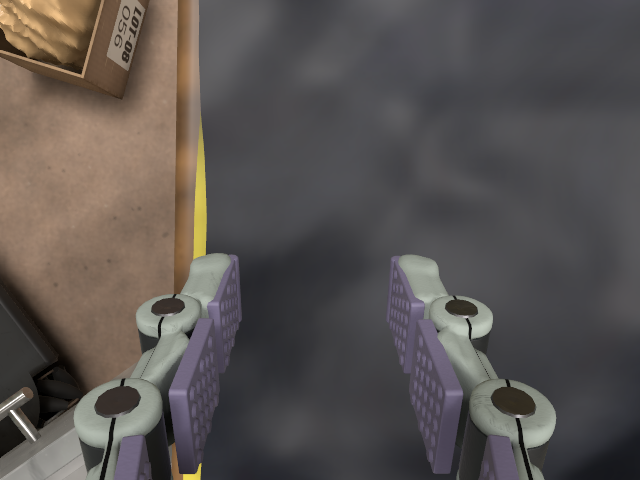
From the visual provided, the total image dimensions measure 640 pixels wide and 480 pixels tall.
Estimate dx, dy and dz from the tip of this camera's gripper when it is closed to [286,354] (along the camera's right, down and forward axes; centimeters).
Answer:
(-1.4, 3.2, 10.0)

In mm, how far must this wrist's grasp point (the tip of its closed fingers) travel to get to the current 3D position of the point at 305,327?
101

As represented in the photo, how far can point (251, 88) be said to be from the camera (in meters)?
0.228

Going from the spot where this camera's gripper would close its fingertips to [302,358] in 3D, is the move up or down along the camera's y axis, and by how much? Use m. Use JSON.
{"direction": "down", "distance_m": 0.034}

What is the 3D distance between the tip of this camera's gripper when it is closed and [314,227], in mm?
100

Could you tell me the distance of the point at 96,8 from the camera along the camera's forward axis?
2.215ft

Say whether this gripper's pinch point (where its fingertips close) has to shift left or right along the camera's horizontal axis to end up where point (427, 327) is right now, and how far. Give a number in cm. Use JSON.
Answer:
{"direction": "right", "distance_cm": 2.6}

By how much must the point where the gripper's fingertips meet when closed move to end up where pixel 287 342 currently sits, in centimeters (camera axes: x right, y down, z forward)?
(-1.4, 2.7, 10.0)

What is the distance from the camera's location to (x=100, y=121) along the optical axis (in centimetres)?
81.4

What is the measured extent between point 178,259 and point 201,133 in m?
0.060

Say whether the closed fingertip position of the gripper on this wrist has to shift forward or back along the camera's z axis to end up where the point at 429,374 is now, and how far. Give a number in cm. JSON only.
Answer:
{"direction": "back", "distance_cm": 3.1}

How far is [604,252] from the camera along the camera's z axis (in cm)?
23.7

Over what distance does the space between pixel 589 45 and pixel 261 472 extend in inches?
9.81

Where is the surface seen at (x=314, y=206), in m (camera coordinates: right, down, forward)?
(-0.003, -0.016, 0.234)

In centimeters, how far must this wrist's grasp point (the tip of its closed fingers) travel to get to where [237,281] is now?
2.7

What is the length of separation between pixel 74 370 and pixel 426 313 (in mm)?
862

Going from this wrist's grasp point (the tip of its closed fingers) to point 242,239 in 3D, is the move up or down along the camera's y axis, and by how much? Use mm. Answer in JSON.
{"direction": "up", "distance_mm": 22}

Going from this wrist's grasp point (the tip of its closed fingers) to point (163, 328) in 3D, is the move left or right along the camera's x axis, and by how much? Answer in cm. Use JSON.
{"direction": "left", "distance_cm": 3.4}

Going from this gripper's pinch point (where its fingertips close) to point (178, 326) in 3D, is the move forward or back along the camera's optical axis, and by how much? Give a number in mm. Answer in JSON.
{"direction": "back", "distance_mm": 24}

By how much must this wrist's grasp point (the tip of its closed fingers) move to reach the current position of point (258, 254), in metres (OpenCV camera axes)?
(-0.027, -0.015, 0.096)
